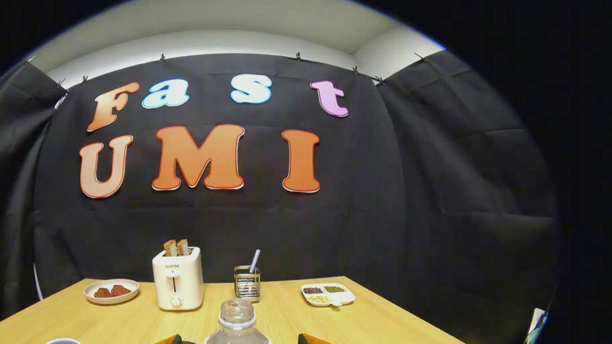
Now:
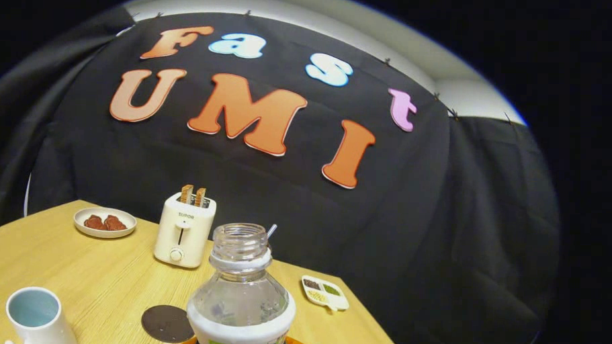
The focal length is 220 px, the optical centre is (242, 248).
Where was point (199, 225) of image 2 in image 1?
[186, 271]
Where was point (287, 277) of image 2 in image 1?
[286, 291]
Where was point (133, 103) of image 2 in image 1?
[99, 178]
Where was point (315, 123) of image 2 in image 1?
[259, 145]
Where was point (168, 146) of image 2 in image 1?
[143, 210]
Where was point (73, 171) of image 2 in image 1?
[71, 254]
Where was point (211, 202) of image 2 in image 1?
[194, 249]
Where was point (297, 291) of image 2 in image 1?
[299, 300]
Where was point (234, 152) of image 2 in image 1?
[200, 198]
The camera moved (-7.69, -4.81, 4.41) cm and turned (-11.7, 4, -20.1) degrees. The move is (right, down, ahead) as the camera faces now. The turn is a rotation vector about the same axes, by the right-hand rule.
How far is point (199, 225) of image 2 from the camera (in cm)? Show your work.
In image 1: (186, 271)
Lens distortion: small
With the camera's turn undone = (186, 271) rotated by (11.7, -4, 20.1) degrees = (172, 203)
Parallax in x = 172 - 199 = -27 px
Pixels from centre = 172 - 242 = -70 px
Depth = (focal length * move right - pixels from centre * move ahead) / parallax = (220 * (-7.69) - (-70) * 4.41) / (-27) = (-1691.8 - (-308.7)) / (-27) = -1383.1 / (-27) = 51.2 cm
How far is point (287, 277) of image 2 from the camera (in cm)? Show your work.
In image 1: (286, 291)
Lens distortion: too large to triangulate
Estimated depth: about 73.4 cm
